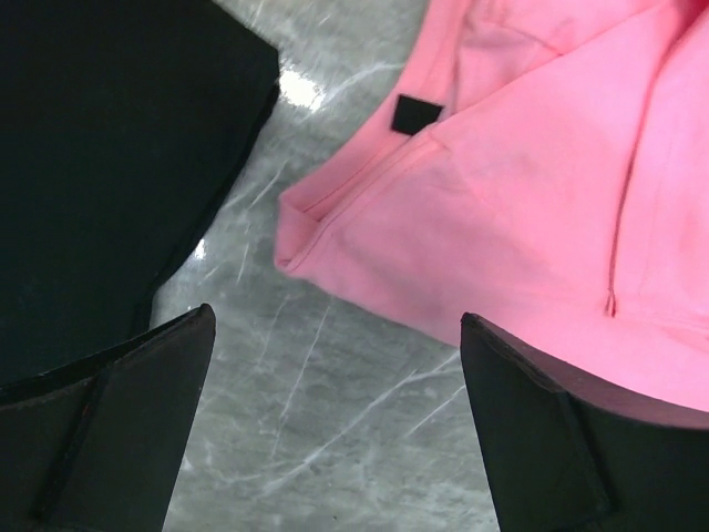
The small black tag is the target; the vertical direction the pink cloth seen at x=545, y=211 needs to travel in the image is up.
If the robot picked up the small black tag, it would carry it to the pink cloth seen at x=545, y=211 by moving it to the right in the frame.
